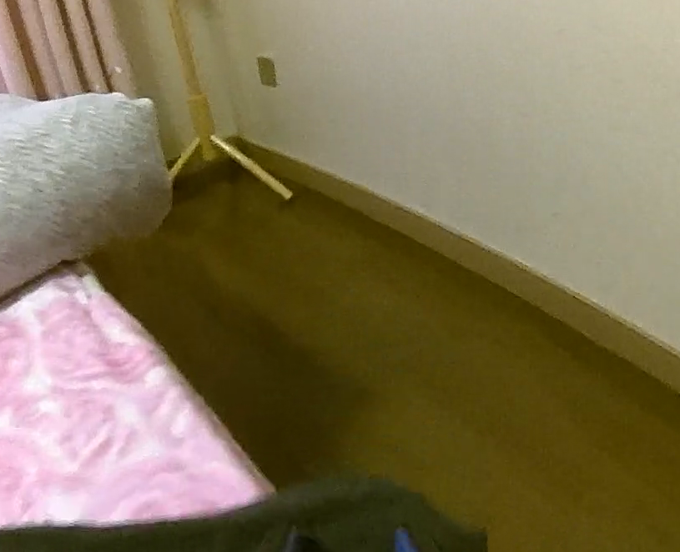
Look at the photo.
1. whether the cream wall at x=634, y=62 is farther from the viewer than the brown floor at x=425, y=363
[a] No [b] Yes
a
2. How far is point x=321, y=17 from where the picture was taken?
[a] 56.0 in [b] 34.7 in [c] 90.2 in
a
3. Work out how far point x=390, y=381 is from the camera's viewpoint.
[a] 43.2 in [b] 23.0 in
a
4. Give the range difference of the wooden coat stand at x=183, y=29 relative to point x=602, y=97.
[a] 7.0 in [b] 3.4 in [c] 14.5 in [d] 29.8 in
d
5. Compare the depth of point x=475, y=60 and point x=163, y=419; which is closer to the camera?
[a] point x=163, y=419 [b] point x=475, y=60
a
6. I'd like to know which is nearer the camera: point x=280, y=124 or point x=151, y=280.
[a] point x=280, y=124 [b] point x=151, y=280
b
